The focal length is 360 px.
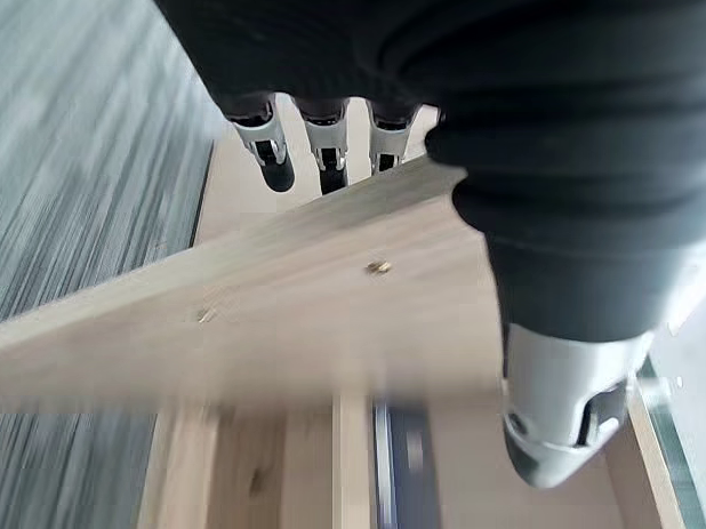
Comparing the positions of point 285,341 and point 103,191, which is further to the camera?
point 103,191

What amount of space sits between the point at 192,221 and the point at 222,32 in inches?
37.95

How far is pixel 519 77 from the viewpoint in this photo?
5.2 centimetres

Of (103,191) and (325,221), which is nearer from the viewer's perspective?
(325,221)

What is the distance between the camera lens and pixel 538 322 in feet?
0.224

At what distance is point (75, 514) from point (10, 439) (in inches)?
6.37

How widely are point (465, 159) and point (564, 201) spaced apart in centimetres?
1.7

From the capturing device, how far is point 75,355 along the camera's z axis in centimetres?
21.7

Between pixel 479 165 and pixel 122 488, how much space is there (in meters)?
0.833

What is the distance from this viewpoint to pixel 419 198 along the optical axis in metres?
0.101

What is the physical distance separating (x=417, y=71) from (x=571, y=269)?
4.2 cm

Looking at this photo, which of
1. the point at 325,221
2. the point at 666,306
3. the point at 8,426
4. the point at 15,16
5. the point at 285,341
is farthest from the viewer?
the point at 15,16

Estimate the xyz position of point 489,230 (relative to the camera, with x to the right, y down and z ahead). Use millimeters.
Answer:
(25, -6, 66)

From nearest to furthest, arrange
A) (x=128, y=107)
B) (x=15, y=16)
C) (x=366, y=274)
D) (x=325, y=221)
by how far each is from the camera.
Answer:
(x=325, y=221) → (x=366, y=274) → (x=15, y=16) → (x=128, y=107)

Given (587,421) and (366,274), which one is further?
(366,274)

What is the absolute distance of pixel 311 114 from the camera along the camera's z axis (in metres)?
0.125

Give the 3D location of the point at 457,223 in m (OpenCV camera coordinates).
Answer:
(0.030, -0.012, 0.104)

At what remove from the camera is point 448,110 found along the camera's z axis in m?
0.062

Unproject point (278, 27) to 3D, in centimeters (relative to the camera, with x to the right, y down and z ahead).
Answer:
(-1.4, -4.5, 7.2)

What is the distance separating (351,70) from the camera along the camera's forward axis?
2.94 inches

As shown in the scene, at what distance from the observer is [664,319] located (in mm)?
60

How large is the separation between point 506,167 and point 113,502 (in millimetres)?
833

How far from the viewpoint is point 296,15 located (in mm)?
68
